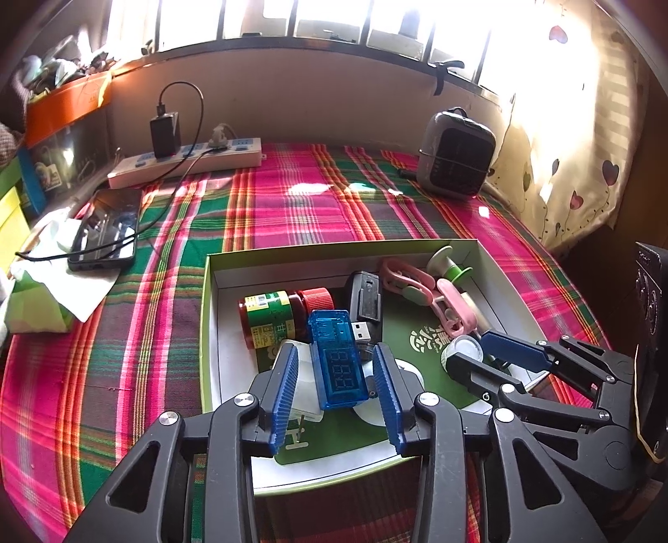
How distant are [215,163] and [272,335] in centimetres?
29.5

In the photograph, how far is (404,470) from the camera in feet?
0.383

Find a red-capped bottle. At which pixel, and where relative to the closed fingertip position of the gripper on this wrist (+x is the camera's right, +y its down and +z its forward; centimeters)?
[272, 319], offset (-3.4, -1.5, 0.9)

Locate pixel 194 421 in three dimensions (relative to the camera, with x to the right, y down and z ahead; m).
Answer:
(-0.047, 0.046, 0.069)

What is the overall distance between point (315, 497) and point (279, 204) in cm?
26.4

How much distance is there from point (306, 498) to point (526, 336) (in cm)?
20.7

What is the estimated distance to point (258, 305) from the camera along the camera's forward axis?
141 millimetres

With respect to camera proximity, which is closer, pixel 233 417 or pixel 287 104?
pixel 233 417

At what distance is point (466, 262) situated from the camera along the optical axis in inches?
9.49

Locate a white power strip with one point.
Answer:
(231, 159)

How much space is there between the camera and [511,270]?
26.8cm

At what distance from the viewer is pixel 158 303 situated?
165 mm

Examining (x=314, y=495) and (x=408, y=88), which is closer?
(x=314, y=495)

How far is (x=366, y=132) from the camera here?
1.513 ft

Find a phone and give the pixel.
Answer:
(106, 227)

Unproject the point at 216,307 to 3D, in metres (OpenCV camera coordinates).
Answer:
(-0.082, 0.017, 0.169)

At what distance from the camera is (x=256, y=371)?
146 millimetres

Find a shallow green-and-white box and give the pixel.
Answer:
(206,318)

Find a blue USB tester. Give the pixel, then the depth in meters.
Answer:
[338,368], 0.122 meters

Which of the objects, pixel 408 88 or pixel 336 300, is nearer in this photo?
pixel 336 300

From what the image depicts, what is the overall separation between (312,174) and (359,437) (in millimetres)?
324

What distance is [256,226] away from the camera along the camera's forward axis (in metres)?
0.241
